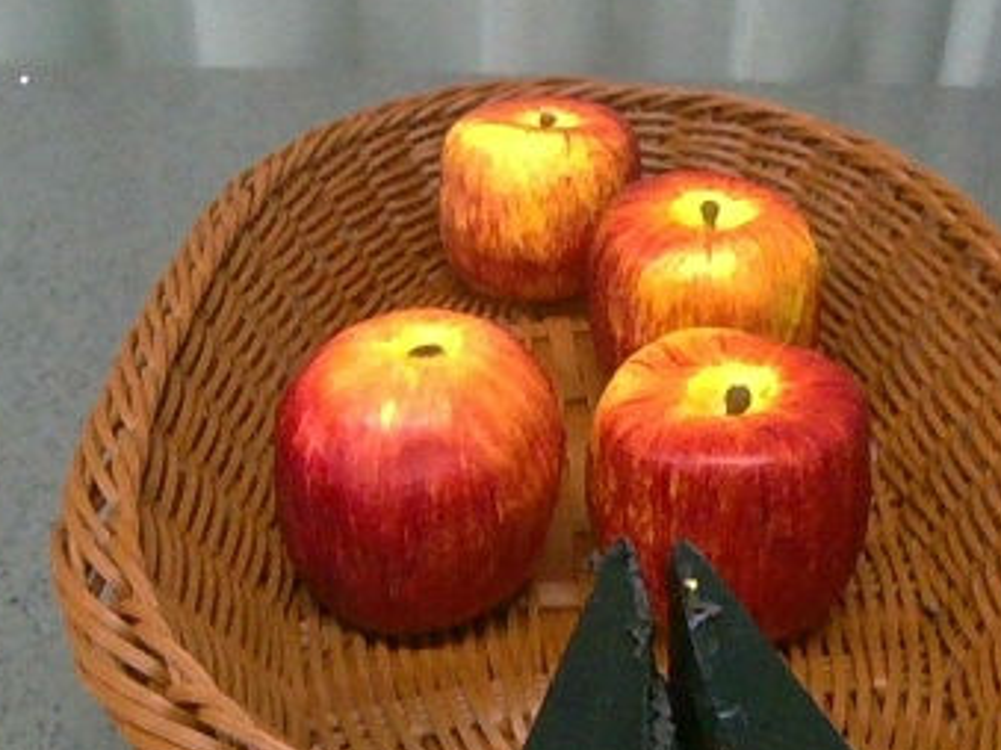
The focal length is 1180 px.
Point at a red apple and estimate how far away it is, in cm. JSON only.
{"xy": [532, 175], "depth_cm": 37.6}
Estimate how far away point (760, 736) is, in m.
0.074
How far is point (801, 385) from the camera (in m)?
0.264
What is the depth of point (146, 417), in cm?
26.3
